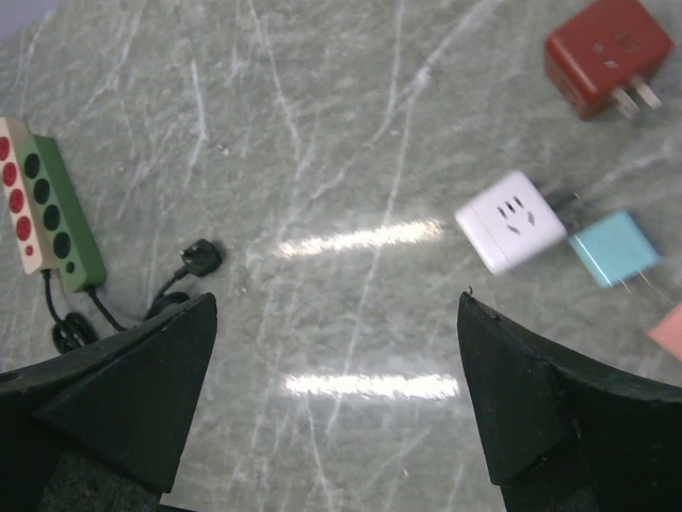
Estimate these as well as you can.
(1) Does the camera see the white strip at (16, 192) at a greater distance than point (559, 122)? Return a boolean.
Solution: true
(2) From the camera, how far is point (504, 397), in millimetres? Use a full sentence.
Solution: Point (504, 397) has a depth from the camera of 102 mm.
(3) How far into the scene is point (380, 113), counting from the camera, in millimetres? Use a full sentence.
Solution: The image puts point (380, 113) at a depth of 399 mm.
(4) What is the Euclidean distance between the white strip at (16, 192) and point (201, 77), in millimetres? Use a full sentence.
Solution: A straight line from the white strip at (16, 192) to point (201, 77) would be 346 mm long.
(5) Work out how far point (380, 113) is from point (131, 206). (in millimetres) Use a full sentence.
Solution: The estimated distance from point (131, 206) to point (380, 113) is 354 mm.
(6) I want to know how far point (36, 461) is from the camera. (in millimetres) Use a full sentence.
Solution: The estimated depth of point (36, 461) from the camera is 67 mm.
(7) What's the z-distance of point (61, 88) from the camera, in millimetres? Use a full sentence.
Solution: The estimated depth of point (61, 88) from the camera is 615 mm.
